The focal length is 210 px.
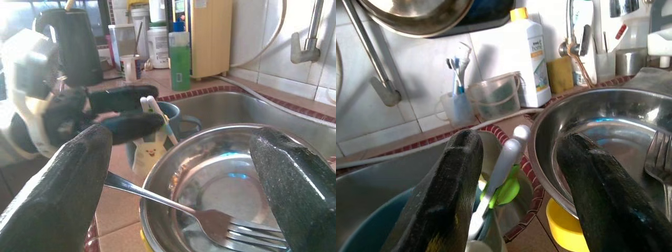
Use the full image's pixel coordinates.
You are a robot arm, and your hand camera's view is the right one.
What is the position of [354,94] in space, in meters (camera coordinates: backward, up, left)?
(-0.485, 0.071, 0.348)

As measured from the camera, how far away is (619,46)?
24.62 inches

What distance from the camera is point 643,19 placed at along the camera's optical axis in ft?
1.978

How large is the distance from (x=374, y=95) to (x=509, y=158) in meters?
0.512

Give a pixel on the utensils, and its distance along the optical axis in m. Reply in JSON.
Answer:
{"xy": [504, 163], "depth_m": 0.105}

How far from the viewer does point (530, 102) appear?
1.722ft

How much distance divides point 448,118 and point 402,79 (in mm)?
144

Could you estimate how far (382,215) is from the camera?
0.147m

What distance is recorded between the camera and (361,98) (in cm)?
49.2

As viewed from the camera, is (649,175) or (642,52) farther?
(642,52)

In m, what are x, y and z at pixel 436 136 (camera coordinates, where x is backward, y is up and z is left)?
(-0.505, -0.027, 0.165)

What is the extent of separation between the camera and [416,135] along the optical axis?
544mm

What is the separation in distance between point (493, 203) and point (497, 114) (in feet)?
1.202

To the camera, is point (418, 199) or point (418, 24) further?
point (418, 24)

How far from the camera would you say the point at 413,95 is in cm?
52.6

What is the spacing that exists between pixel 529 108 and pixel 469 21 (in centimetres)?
24.9

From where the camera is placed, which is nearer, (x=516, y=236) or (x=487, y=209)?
(x=487, y=209)

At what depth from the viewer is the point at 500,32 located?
0.546m
